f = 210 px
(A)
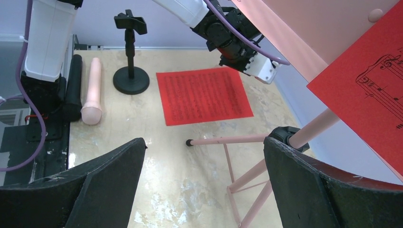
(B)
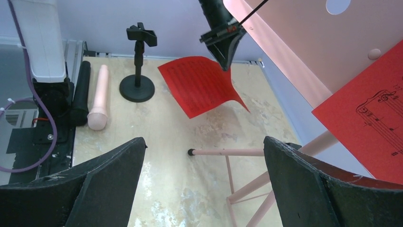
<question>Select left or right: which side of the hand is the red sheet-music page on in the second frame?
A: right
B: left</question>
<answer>A</answer>
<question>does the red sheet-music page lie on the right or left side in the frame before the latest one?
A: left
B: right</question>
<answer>B</answer>
